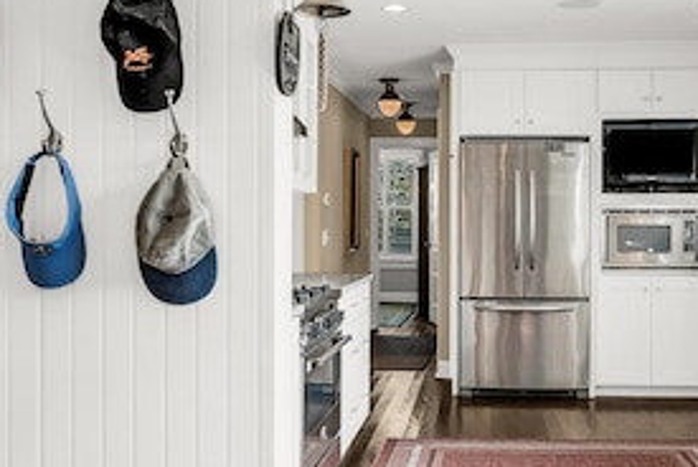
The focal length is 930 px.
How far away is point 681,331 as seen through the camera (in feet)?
20.4

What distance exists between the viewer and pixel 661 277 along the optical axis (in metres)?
6.24

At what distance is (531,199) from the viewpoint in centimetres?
632

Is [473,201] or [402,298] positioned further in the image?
[402,298]

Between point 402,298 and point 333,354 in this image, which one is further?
point 402,298

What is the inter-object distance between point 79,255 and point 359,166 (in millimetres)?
8150

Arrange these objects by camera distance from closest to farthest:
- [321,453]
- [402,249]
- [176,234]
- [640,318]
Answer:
[176,234]
[321,453]
[640,318]
[402,249]

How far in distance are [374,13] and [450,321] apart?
236 cm

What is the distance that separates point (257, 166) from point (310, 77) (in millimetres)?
2471

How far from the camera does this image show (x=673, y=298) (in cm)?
622

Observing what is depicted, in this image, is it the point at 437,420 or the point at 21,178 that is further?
the point at 437,420

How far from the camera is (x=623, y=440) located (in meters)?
5.02

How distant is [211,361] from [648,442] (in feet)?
11.8

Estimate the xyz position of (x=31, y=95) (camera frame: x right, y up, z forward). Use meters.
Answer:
(-0.68, 0.30, 2.05)

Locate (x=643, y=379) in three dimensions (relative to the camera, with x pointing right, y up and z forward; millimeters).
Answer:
(2034, -1005, 6266)

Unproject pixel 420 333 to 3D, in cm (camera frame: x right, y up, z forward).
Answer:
(77, -106, 981)

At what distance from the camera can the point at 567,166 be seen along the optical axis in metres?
6.27

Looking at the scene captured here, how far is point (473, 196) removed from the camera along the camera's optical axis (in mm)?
6405

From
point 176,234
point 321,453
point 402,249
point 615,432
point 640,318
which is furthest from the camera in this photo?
point 402,249

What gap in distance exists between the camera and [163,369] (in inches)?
79.8

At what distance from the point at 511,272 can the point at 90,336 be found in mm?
4622

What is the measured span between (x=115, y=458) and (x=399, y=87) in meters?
6.91

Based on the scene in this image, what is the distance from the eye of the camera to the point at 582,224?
20.6ft
